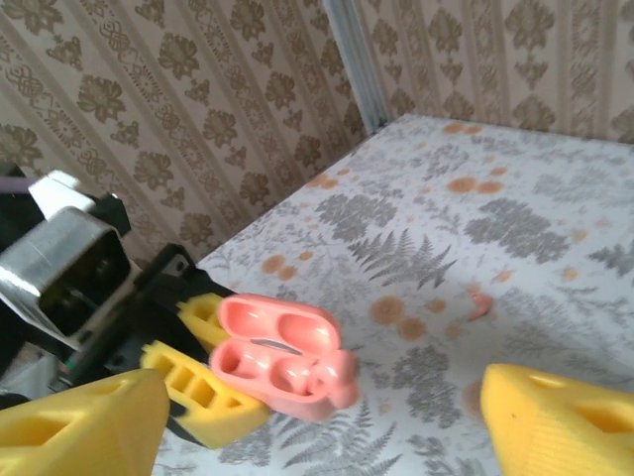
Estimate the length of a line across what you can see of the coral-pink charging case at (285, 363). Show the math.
True size ~ 4.8 cm
Edges: (276, 410), (297, 304)
Apparent size = sqrt((297 - 276)**2 + (410 - 304)**2) = 108 px
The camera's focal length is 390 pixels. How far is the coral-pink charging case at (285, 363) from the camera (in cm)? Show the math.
Depth = focal length * true size / apparent size = 390 * 4.8 / 108 = 17.3 cm
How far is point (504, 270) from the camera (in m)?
0.427
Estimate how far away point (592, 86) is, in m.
0.497
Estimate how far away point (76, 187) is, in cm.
18.0
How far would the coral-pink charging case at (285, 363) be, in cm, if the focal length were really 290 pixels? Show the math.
Depth = focal length * true size / apparent size = 290 * 4.8 / 108 = 12.9 cm
